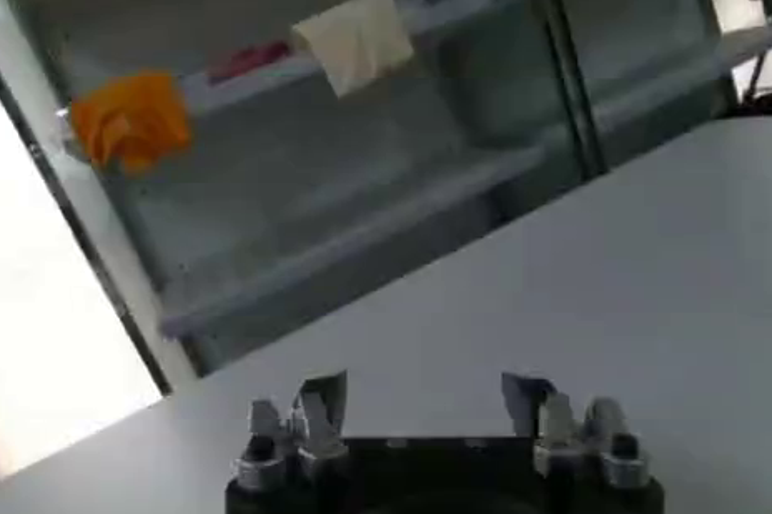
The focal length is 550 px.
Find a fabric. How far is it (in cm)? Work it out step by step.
Position in the image: (130, 117)
Edge pixels: (85, 147), (180, 100)
Apparent size = √((180 − 85)² + (147 − 100)²) = 106 px
Real size ≈ 18.1 cm
Distance from the camera = focal length × real size ÷ apparent size = 550 × 18.1 ÷ 106 = 93.9 cm
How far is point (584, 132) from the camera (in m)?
1.16
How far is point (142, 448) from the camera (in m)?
0.45
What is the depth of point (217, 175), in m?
1.37
